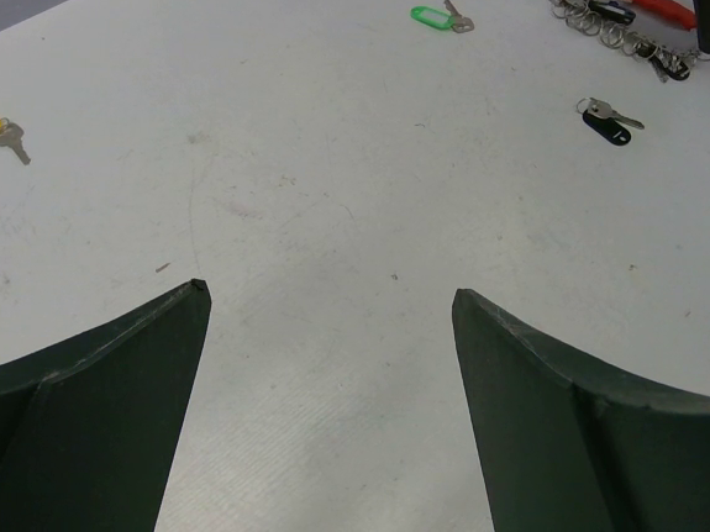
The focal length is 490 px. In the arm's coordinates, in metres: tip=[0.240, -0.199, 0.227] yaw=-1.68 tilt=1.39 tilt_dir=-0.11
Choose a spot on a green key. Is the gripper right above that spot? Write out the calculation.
Green key: pixel (432, 20)
Where the gripper would land: (338, 414)
Offset right in the image ~ 0.092 m
Offset up in the image ~ 0.394 m
Image right, in the arm's axes = (cos(yaw), sin(yaw)) = (cos(-1.68), sin(-1.68)) = (-0.109, -0.994)
Image up, in the arm's axes = (-sin(yaw), cos(yaw)) = (0.994, -0.109)
Move = offset right * image right + offset up * image up = 0.092 * (-0.109, -0.994) + 0.394 * (0.994, -0.109) = (0.382, -0.134) m
Target = tip + move = (0.240, -0.199) + (0.382, -0.134) = (0.622, -0.333) m
Distance to move = sqrt(0.382**2 + (-0.134)**2) = 0.405 m
Lined up (within 0.02 m)? 0.405 >= 0.02, so no
